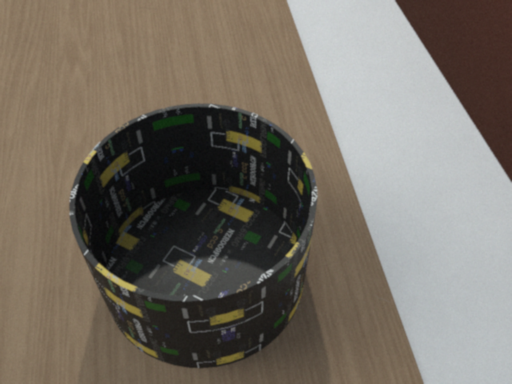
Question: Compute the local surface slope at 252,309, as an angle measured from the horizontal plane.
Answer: Roughly 90°

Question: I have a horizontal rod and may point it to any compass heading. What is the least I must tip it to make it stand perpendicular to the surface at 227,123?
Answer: Roughly 0°

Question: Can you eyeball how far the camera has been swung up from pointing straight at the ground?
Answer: Roughly 37°

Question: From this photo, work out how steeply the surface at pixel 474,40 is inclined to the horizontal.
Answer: Roughly 90°

